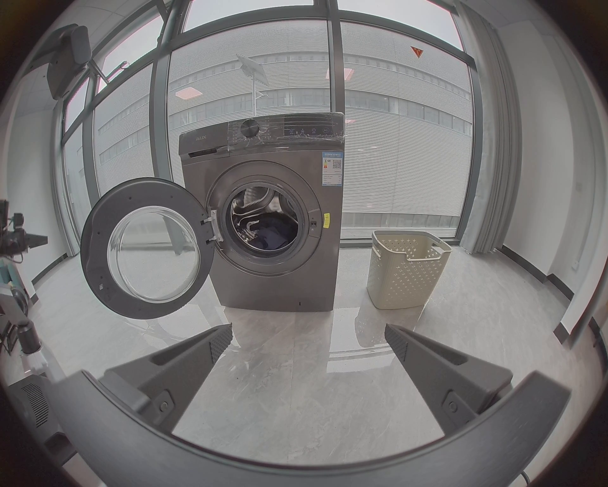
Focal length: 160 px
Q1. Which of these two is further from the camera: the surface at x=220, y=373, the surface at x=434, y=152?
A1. surface at x=434, y=152

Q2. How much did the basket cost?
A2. The photo can't show its price.

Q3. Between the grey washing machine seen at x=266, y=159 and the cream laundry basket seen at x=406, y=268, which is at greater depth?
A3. cream laundry basket

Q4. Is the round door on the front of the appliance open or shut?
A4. It is wide open, swung out to the left.

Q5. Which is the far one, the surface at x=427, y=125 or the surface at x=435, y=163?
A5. surface at x=435, y=163

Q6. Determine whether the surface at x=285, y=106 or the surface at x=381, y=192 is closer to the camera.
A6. surface at x=285, y=106

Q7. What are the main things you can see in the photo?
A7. There is a washing machine, a plastic basket, large windows, curtains, a shiny tiled floor and two gripper fingers.

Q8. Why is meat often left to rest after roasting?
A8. Resting helps the meat hold on to its juices when it is carved.

